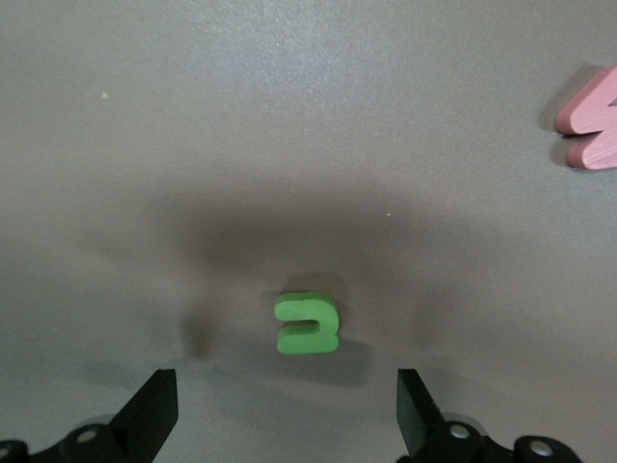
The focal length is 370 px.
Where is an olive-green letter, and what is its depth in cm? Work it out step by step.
Position in the image: (326, 324)
Opposite edges: (307, 291), (307, 353)
Apparent size = 353 - 291 = 62 px
Physical size ≈ 2.5 cm
Distance = focal length · physical size / apparent size = 370 · 2.5 / 62 = 14.9 cm
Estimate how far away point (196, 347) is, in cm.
15.2
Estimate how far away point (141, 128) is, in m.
0.129
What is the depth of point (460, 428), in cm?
10.4
